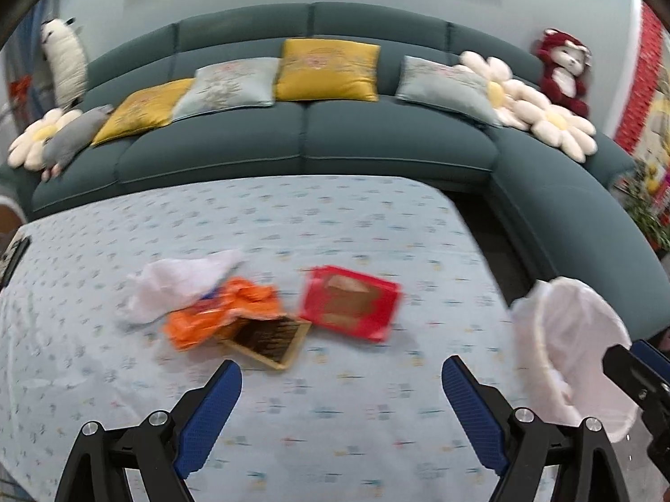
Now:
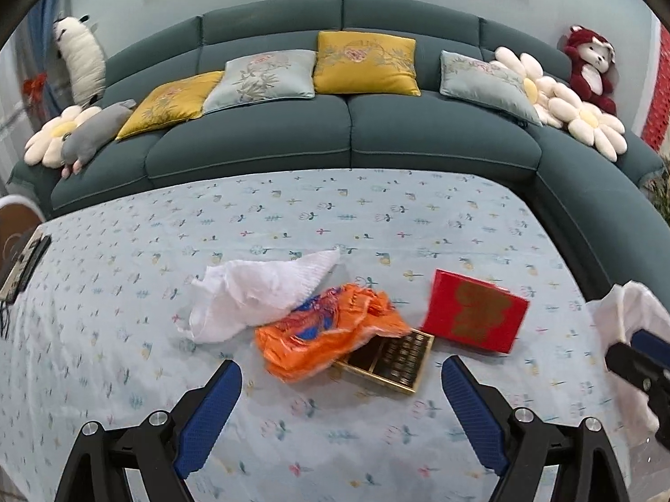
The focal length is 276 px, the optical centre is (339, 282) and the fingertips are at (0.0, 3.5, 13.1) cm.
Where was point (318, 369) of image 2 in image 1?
[200, 342]
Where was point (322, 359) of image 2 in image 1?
[202, 335]
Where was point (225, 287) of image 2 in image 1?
[147, 279]
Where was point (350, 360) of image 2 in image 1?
[236, 339]
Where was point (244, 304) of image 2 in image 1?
[162, 292]
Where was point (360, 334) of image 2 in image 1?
[226, 314]
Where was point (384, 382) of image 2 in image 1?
[261, 359]
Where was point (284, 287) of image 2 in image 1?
[190, 279]
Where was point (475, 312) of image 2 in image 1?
[346, 302]
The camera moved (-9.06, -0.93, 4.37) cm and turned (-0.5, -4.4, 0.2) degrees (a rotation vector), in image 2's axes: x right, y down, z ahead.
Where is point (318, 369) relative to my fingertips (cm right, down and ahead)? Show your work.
In image 1: (200, 342)
Lens distortion: too large to triangulate
Depth: about 18.3 cm
Right of the camera: about -1.5 cm
Down from the camera: about 6.0 cm
From the fingertips = (right, down, depth) - fingertips = (-1.5, 6.0, 18.3) - (0.0, 3.5, 13.1) = (-1.5, 2.5, 5.2) cm
Would the fingertips close on that exact spot? no
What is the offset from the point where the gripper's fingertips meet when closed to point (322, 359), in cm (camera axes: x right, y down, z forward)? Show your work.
In image 1: (202, 335)
Lens distortion: too large to triangulate
Depth: about 18.3 cm
Right of the camera: about -1.2 cm
Down from the camera: about 5.3 cm
From the fingertips = (right, down, depth) - fingertips = (-1.2, 5.3, 18.3) - (0.0, 3.5, 13.1) = (-1.2, 1.8, 5.2) cm
Would the fingertips close on that exact spot? no
